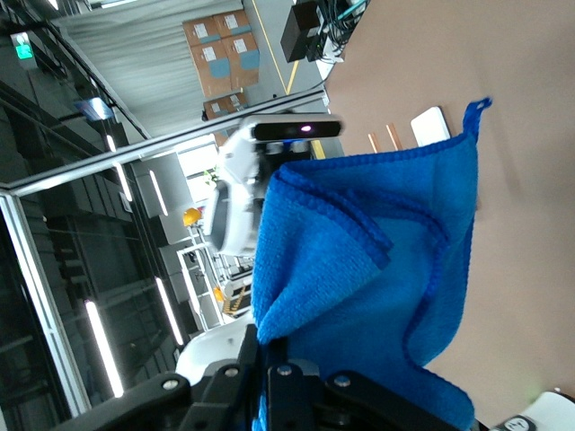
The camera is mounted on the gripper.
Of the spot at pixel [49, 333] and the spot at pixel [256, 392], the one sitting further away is the spot at pixel [49, 333].
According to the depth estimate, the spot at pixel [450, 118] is 72.5 centimeters from the camera.
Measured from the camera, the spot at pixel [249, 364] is 12.4 centimeters away.
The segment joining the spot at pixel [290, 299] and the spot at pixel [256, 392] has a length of 3.6 centimeters.
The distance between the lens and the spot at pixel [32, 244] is 118.8 centimeters.
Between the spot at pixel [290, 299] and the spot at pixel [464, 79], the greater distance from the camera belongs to the spot at pixel [464, 79].
